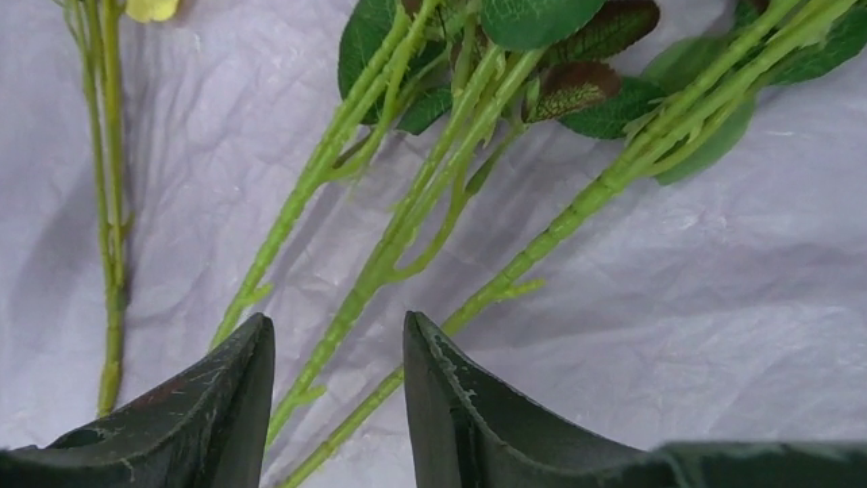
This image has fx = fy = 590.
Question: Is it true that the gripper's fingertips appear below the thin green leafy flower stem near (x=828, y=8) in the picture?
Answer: Yes

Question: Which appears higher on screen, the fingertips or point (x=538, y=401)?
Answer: The fingertips

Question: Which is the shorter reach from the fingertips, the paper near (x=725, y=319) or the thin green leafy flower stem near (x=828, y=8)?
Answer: The paper

